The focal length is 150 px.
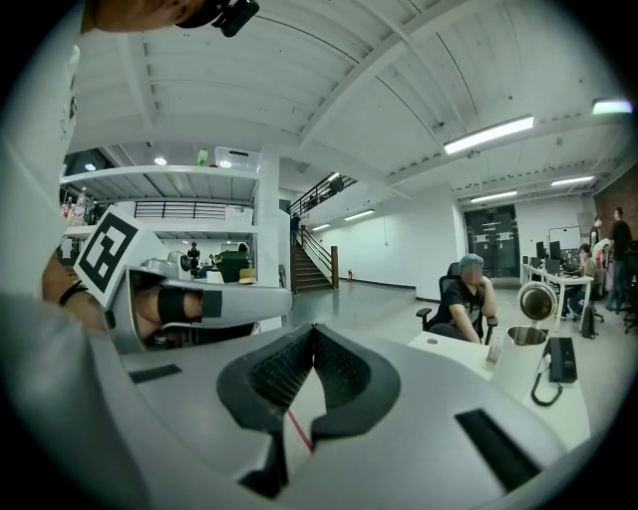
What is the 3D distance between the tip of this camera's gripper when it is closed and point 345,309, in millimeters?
2739

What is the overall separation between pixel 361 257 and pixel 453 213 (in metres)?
3.072

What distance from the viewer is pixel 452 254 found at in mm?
2743

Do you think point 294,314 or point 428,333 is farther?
point 294,314

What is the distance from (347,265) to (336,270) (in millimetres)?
1440

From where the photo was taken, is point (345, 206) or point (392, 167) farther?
point (345, 206)

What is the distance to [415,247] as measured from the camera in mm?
3515

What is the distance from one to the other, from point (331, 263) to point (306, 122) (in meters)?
3.579

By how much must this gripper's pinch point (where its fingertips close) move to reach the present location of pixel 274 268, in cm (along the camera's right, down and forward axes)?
(-43.6, 12.4, 139.4)

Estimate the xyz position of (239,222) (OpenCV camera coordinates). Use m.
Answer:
(-0.668, -0.246, 1.189)

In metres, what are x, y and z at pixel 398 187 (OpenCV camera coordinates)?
(1.869, -1.477, 3.088)

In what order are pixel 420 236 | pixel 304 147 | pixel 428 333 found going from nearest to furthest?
pixel 428 333 < pixel 304 147 < pixel 420 236

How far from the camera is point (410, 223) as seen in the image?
360.7 cm

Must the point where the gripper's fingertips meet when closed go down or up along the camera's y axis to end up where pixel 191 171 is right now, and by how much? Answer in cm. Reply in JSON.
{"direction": "up", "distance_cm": 60.8}

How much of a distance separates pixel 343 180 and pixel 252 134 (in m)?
3.392

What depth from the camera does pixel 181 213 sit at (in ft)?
15.764

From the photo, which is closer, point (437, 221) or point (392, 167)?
point (392, 167)

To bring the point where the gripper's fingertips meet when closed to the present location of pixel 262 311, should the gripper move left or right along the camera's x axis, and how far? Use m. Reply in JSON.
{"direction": "left", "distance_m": 0.038}

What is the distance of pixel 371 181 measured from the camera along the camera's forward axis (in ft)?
8.668

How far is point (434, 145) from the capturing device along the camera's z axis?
66.75 inches

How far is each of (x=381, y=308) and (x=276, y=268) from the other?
221.5cm

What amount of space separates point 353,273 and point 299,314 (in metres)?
3.419

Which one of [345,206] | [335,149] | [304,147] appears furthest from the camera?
[345,206]

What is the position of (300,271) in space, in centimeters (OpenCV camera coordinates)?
(-51.8, 61.0, 446.6)

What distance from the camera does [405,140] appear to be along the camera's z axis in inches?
68.54

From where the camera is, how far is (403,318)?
8.369 ft

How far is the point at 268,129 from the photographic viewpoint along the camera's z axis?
1.543 m
